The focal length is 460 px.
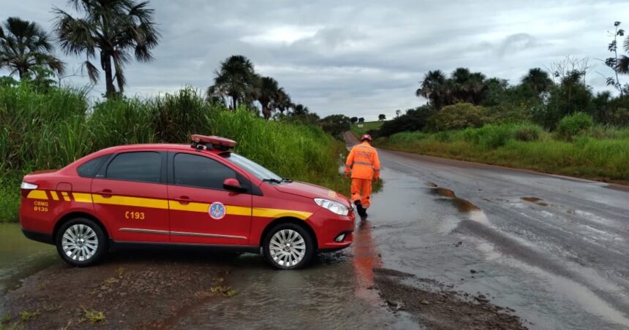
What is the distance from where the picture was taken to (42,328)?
400 cm

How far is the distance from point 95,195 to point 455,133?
40453mm

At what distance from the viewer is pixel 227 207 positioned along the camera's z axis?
5652 mm

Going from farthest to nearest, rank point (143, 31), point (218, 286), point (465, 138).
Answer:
point (465, 138) → point (143, 31) → point (218, 286)

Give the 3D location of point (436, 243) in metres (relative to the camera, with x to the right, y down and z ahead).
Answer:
(1.90, 1.22, 7.14)

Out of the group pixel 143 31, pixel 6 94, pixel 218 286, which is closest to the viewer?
pixel 218 286

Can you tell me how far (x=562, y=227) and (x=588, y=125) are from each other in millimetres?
20369

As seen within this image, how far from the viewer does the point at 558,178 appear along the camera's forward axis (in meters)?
17.1

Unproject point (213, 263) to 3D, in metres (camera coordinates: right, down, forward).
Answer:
(-1.32, 1.30, 6.03)

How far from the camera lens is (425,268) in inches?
229

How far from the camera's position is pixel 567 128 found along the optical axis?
26.0 m

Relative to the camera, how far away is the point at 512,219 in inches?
353

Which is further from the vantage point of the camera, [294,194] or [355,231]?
[355,231]

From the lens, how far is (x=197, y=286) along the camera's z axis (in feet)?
16.8

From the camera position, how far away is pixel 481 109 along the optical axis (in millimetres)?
50906

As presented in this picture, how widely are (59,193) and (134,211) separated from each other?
0.98 meters

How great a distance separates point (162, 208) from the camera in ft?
18.7

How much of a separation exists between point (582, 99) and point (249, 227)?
31912 millimetres

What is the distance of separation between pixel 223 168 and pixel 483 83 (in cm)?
7294

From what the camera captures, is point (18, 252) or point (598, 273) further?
point (18, 252)

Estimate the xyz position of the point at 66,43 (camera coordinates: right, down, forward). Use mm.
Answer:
(-12286, -6043, 22766)

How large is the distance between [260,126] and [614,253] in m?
9.62

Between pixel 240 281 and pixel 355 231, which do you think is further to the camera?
pixel 355 231
